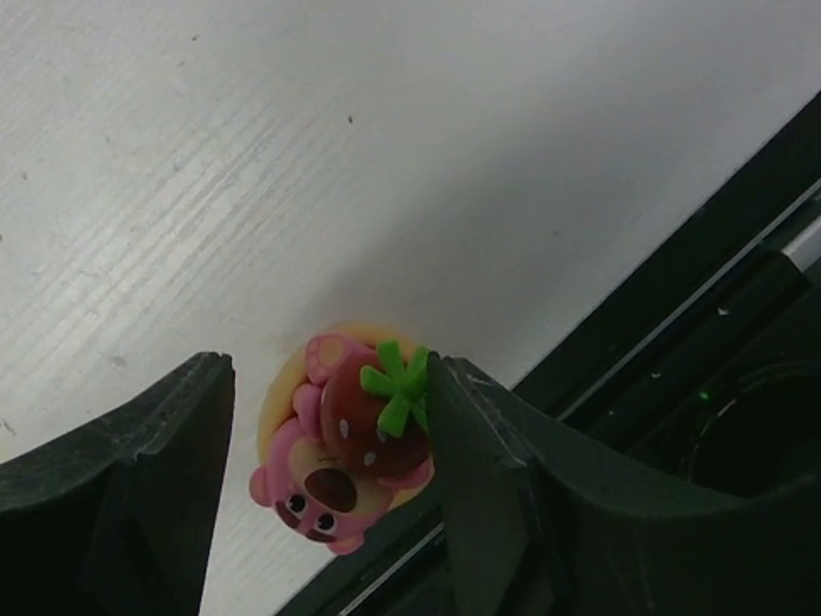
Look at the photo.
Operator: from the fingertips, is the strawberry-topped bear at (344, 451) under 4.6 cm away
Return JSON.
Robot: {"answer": true}
